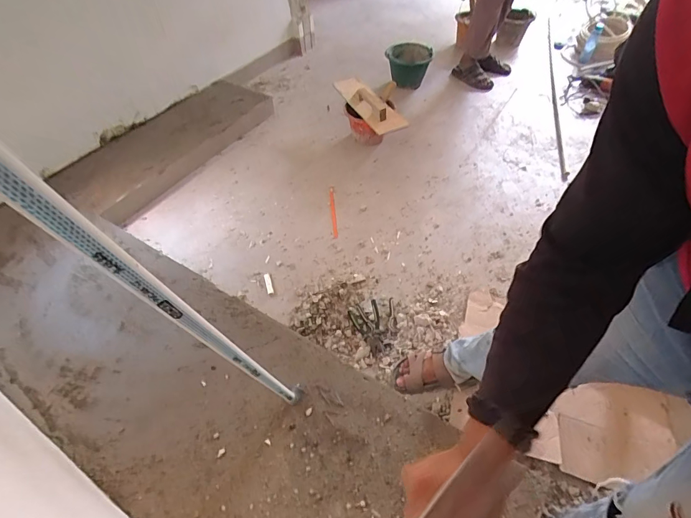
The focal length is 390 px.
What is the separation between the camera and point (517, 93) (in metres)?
2.35

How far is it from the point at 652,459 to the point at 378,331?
764mm

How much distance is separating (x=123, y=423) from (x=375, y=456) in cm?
65.1

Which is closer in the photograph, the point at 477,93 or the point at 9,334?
the point at 9,334

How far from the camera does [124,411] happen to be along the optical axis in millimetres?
1013

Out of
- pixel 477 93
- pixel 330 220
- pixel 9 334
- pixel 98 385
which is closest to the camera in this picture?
pixel 98 385

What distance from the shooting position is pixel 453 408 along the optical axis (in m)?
1.06

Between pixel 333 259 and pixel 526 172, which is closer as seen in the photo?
pixel 333 259

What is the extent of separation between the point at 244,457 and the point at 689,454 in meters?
0.84

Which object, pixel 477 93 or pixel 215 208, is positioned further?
pixel 477 93

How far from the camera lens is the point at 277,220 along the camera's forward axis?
61.50 inches

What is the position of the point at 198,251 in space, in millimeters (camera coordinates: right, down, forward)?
(-568, -30, 1494)

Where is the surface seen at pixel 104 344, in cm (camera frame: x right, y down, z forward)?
(-72.9, 25.9, 116.9)

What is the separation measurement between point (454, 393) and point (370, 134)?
3.978ft

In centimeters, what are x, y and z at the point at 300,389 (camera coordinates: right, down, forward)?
(-11.8, 34.0, 100.7)

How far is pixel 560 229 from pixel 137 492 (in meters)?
1.03

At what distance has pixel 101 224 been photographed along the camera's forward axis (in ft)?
4.92

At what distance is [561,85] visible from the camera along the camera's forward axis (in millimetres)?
2431

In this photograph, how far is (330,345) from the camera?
3.925 feet

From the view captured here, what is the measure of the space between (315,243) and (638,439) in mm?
1127

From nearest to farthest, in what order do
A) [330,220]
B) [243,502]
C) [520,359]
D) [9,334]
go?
[520,359], [243,502], [9,334], [330,220]

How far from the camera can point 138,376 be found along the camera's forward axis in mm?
1074

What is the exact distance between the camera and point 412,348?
3.875 feet
